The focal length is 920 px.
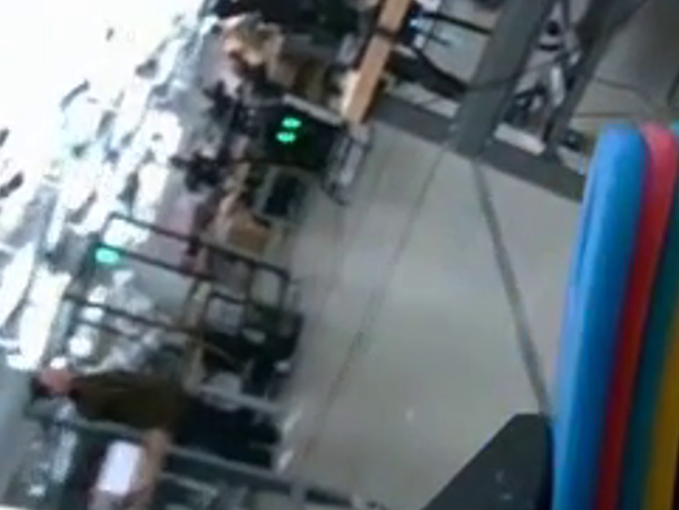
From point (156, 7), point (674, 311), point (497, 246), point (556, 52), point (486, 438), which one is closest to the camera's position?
point (674, 311)

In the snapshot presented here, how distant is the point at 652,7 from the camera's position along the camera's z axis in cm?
267.0

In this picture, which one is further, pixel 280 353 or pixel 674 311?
pixel 280 353

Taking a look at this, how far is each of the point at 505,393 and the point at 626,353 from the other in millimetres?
2827

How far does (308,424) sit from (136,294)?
118.9 centimetres

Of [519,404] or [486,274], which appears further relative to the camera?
[486,274]

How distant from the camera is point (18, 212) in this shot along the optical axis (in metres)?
4.878

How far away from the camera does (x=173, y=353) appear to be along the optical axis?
5217 millimetres

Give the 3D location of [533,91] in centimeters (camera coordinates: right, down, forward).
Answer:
(55.7, -46.8, 258.5)

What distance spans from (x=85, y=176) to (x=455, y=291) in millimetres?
2250

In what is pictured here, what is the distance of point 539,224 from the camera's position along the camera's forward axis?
2.991 metres

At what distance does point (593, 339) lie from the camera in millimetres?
74

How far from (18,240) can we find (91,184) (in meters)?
0.445

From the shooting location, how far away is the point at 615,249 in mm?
74

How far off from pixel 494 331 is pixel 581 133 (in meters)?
0.735

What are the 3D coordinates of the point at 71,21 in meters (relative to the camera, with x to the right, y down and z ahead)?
(-1.232, -1.111, 4.820)

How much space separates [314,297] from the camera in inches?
218.45

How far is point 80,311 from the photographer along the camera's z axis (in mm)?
5114

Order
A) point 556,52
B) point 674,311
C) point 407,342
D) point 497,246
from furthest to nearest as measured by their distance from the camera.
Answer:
point 407,342
point 497,246
point 556,52
point 674,311

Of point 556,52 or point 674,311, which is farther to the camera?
point 556,52

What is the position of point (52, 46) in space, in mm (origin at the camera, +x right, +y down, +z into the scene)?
(-1318, -984, 4806)

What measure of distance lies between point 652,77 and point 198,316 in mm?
3288

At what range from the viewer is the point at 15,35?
4669mm
